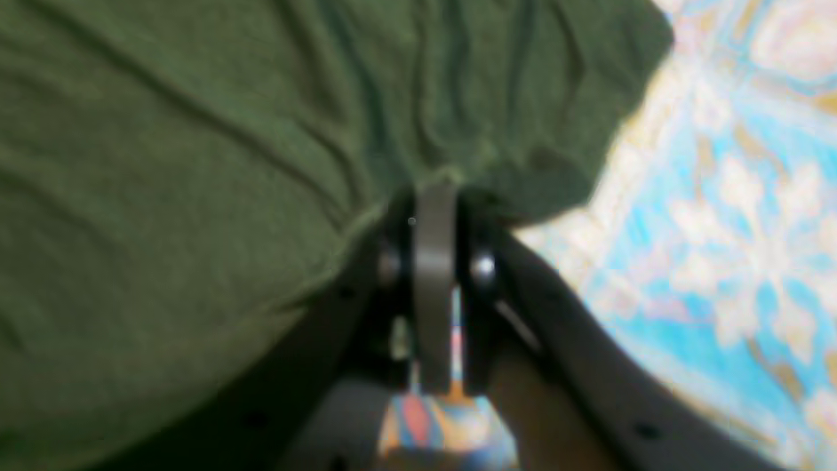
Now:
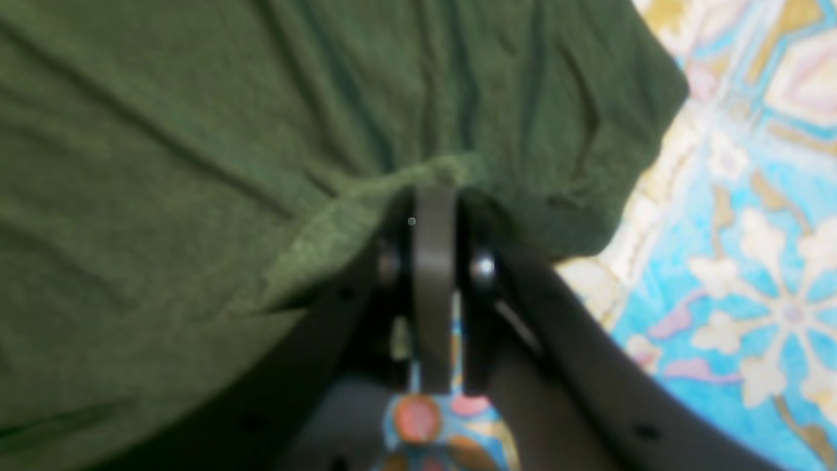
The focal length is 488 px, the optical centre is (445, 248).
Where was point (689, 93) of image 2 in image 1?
[675, 45]
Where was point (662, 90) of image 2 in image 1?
[648, 41]
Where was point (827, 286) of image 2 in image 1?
[802, 233]
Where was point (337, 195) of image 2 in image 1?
[328, 142]
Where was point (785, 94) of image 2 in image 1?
[770, 50]
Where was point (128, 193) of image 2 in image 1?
[120, 139]
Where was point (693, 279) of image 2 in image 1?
[674, 226]
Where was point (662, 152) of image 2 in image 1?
[646, 100]
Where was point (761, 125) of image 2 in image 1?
[746, 79]
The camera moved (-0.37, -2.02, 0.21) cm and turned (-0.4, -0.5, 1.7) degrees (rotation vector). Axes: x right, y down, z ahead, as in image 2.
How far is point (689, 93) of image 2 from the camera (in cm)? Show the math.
Same point in image 1: (675, 45)
Lens distortion: small
With the camera's turn undone = (675, 45) rotated by (0.4, 0.5, -1.7) degrees = (675, 33)
Parallax in y = 33 - 93 = -60 px
Pixels from centre = 33 - 248 = -215 px
Depth = (focal length * move down - pixels from centre * move ahead) / parallax = (488 * (-2.02) - (-215) * 0.21) / (-60) = (-985.76 - (-45.15)) / (-60) = -940.61 / (-60) = 15.7 cm
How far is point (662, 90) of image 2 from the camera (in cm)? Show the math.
Same point in image 1: (648, 41)
Lens distortion: small
With the camera's turn undone = (648, 41) rotated by (0.4, 0.5, -1.7) degrees = (647, 30)
Parallax in y = 30 - 90 = -60 px
Pixels from centre = 30 - 248 = -218 px
Depth = (focal length * move down - pixels from centre * move ahead) / parallax = (488 * (-2.02) - (-218) * 0.21) / (-60) = (-985.76 - (-45.78)) / (-60) = -939.98 / (-60) = 15.7 cm
